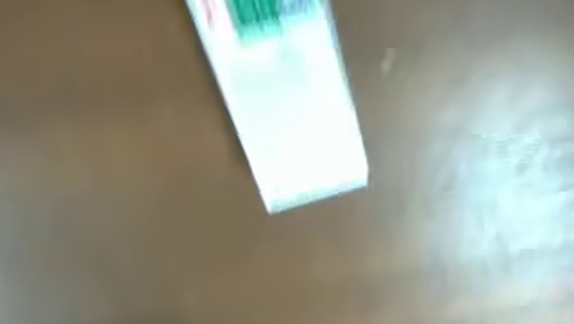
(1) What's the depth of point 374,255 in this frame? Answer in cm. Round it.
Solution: 34 cm
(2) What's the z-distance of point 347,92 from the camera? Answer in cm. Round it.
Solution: 29 cm
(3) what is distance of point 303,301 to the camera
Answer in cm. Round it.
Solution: 35 cm
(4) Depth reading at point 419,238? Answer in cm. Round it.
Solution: 33 cm
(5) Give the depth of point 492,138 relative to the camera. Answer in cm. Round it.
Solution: 31 cm
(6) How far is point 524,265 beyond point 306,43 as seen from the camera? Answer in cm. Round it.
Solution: 9 cm
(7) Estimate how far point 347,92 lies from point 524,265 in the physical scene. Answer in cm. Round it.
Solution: 16 cm
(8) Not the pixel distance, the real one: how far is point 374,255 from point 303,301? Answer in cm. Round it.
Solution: 5 cm
